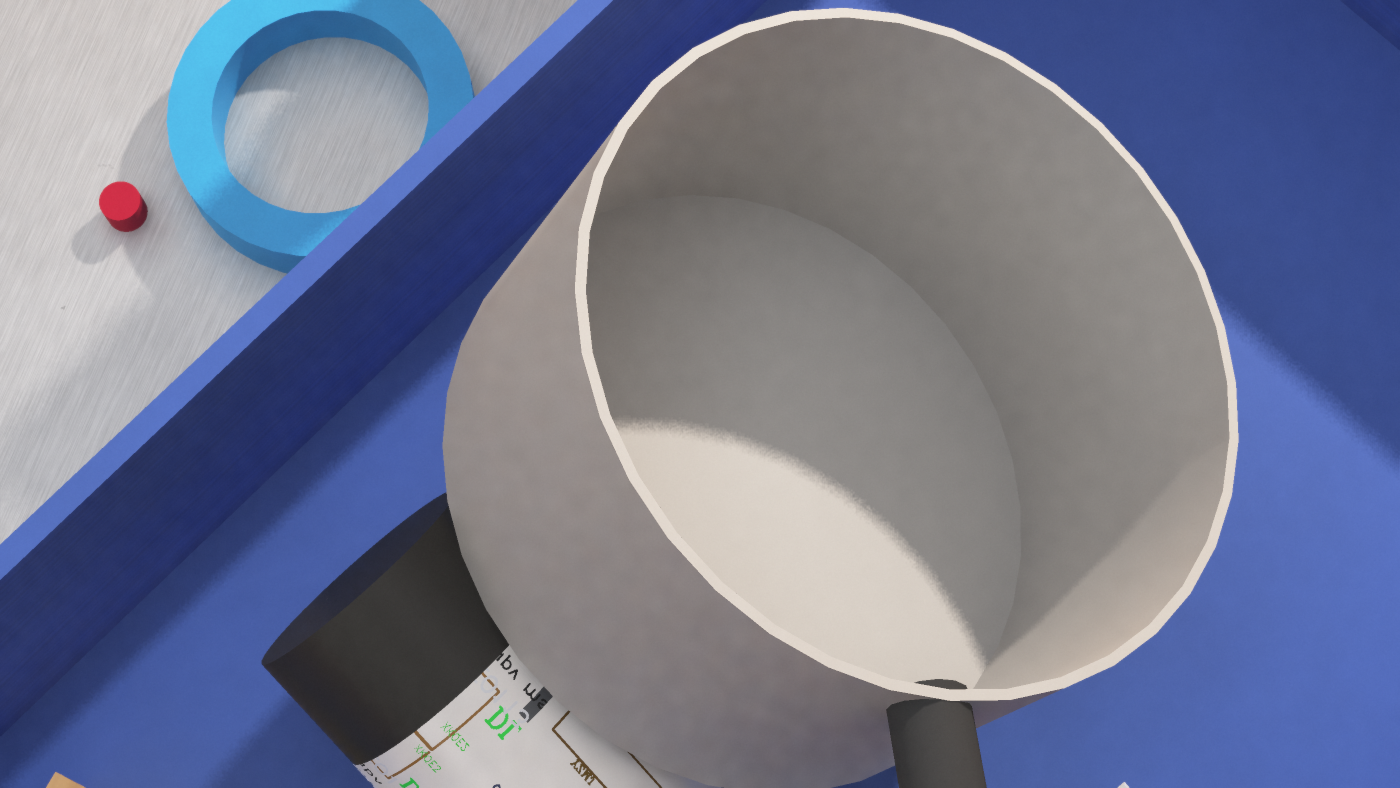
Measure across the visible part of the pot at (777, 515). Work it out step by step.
True size: about 22.6 cm
Opposite edges: (602, 735), (1095, 118)
Size in the image = sqrt((1095 - 602)^2 + (735 - 118)^2) = 790 px
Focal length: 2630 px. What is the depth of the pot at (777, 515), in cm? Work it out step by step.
Depth = focal length * true size / size in the image = 2630 * 22.6 / 790 = 75.2 cm
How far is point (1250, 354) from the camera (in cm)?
91.6
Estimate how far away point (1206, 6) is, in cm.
95.1
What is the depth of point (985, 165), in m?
0.792
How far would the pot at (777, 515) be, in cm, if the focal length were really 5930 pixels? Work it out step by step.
Depth = focal length * true size / size in the image = 5930 * 22.6 / 790 = 169.6 cm
